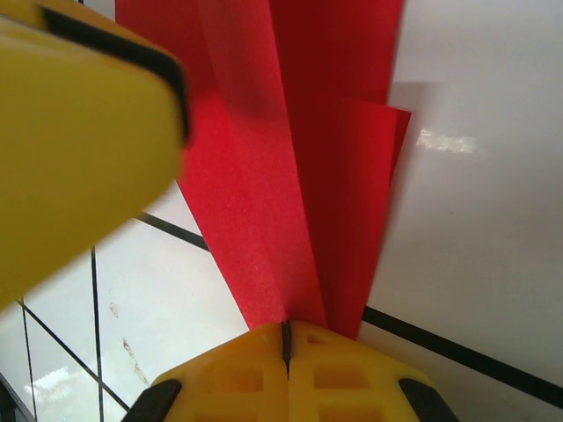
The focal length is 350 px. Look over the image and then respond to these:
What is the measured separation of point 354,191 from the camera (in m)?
0.07

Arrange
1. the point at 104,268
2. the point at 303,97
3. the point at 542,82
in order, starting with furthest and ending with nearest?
the point at 104,268 → the point at 303,97 → the point at 542,82

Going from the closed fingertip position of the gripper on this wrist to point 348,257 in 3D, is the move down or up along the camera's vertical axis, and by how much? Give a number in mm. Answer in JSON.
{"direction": "up", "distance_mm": 25}

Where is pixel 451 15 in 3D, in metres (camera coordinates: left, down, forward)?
(-0.030, -0.035, 0.060)

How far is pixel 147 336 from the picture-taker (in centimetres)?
14.1

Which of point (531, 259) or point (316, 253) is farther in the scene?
point (316, 253)

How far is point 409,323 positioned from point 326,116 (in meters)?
0.05

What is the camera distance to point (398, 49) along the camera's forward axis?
67 millimetres

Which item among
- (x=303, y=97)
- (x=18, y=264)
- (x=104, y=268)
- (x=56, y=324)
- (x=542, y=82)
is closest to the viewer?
(x=18, y=264)

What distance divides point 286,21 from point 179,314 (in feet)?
0.33

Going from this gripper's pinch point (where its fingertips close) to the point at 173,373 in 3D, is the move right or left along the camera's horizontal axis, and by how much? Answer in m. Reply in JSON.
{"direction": "left", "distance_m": 0.023}

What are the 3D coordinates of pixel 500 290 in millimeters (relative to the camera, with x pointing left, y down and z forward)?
(-40, 14, 63)

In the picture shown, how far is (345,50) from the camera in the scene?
71mm

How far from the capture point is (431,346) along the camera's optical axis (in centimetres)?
7.3

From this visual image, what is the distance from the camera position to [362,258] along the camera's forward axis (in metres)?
0.08

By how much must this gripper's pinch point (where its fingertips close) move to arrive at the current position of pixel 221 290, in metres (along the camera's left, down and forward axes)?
(0.021, -0.011, 0.016)

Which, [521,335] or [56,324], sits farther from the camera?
[56,324]

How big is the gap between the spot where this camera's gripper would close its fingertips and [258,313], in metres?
0.01

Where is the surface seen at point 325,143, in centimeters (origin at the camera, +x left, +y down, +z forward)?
(-1.0, -1.6, 7.7)

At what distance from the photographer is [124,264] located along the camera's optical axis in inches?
5.59

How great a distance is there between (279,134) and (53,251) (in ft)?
0.19

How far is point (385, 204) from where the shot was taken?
0.239 feet

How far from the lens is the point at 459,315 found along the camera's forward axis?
0.224ft

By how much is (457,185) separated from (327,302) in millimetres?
40

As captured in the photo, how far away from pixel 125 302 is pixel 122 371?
0.04 metres

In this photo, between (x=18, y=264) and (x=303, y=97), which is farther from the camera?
(x=303, y=97)
